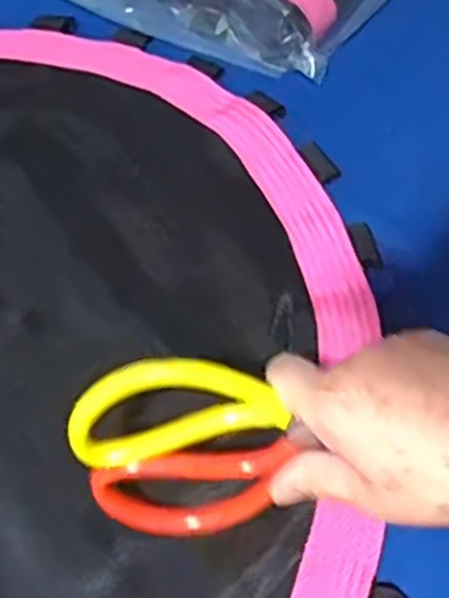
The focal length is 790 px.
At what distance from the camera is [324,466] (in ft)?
1.28

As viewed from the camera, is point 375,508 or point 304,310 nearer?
point 375,508

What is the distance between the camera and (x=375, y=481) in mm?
353

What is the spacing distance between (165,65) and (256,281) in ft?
0.75

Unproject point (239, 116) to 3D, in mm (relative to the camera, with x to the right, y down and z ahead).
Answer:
(12, -139, 597)

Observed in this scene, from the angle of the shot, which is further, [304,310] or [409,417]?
[304,310]

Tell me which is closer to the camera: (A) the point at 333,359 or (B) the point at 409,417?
(B) the point at 409,417

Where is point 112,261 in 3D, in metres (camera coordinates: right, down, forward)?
(-0.075, -0.026, 0.541)

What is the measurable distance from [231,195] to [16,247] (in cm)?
15.5

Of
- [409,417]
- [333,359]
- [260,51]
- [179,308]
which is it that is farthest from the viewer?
[260,51]

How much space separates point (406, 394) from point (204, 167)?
28.3 cm

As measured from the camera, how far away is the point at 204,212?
1.813 feet

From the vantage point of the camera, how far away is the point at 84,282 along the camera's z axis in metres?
0.54

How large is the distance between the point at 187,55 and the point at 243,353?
0.30m

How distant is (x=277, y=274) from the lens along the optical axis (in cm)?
52.1

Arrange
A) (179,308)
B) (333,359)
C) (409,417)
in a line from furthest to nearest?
(179,308) > (333,359) > (409,417)

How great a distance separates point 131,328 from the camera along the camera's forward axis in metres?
0.52

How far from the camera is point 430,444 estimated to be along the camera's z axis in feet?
1.10

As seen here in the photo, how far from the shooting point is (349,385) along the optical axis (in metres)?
0.36

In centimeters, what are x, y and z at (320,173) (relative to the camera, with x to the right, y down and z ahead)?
(6.9, -9.0, 56.0)

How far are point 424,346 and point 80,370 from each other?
0.23 m

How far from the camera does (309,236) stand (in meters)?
0.53

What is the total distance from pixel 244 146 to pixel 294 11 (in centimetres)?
11.6
